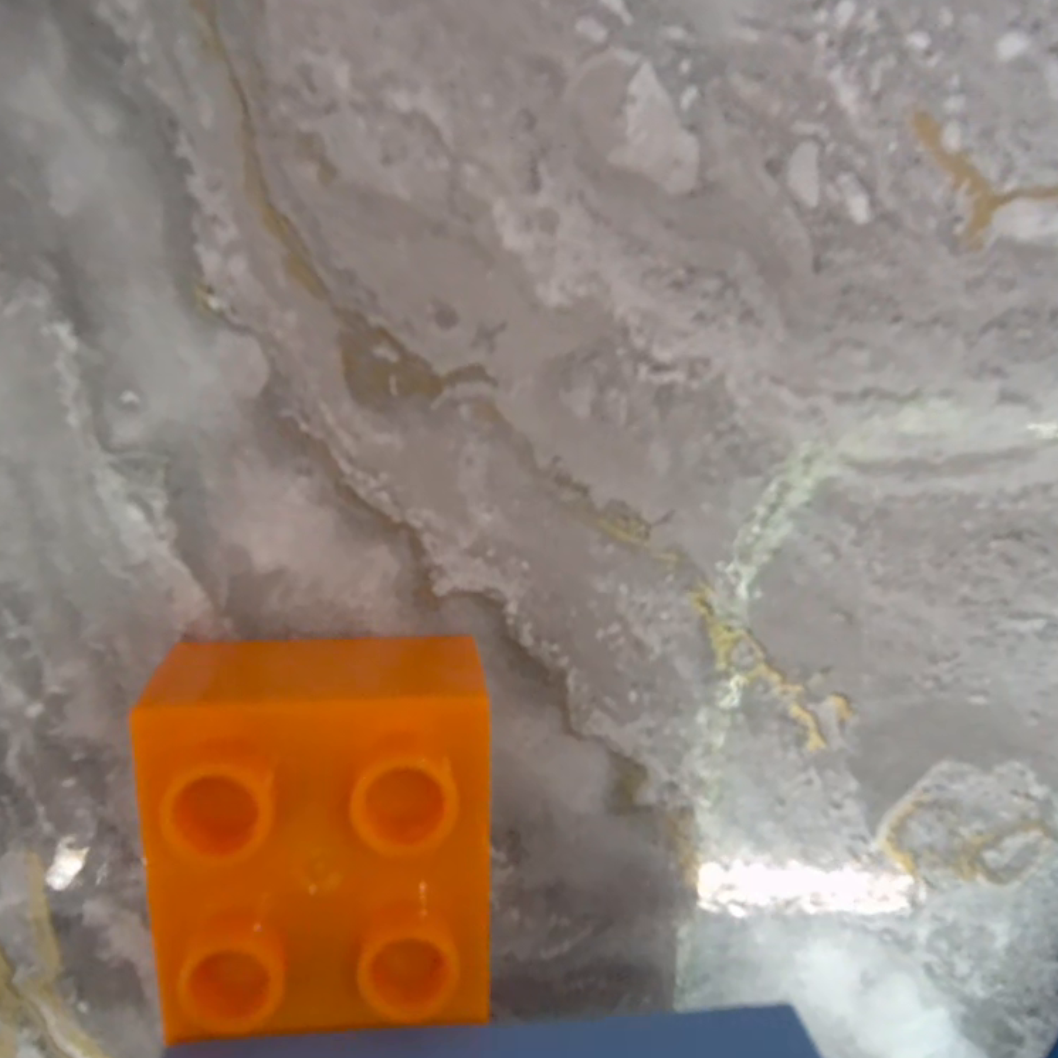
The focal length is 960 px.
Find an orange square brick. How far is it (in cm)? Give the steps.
Pixel: (311, 750)
Endpoints: (144, 845), (488, 822)
Apparent span = sqrt((488 - 144)**2 + (845 - 822)**2) = 345 px
Actual span ~ 3.1 cm
Distance = focal length * actual span / apparent span = 960 * 3.1 / 345 = 8.6 cm
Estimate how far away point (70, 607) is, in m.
0.099
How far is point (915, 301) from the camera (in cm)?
9.9
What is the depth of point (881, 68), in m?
0.093
